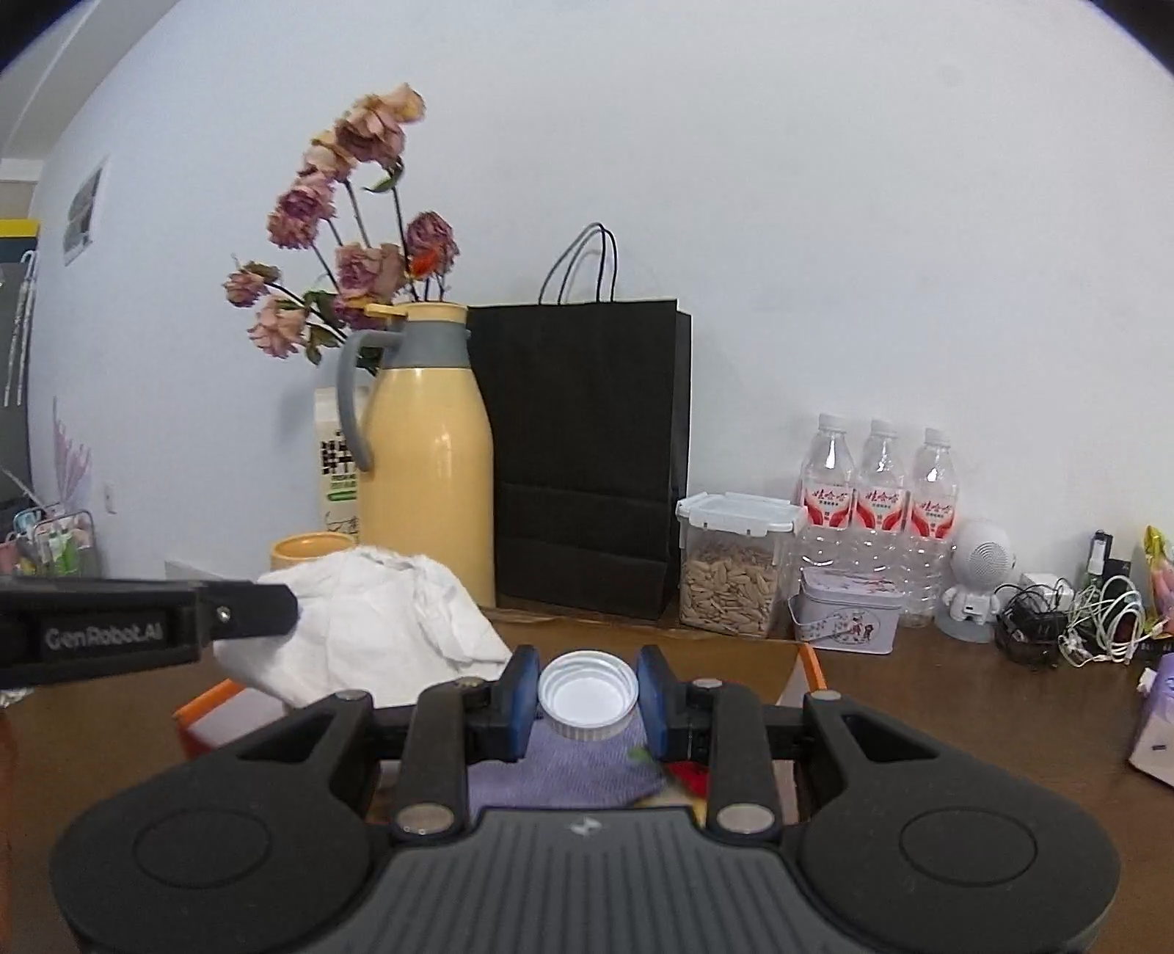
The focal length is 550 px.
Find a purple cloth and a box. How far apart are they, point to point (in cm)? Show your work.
Purple cloth: at (560, 773), depth ~ 24.1 cm
Box: at (735, 538), depth ~ 51.2 cm
Difference in the image plane ~ 18.8 cm
Depth difference = 51.2 - 24.1 = 27.1 cm
Distance = sqrt(difference in the image plane**2 + depth difference**2) = sqrt(18.8**2 + 27.1**2) = 33.0 cm
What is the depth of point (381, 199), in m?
0.691
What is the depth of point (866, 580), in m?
0.514
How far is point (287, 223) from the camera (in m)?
0.518
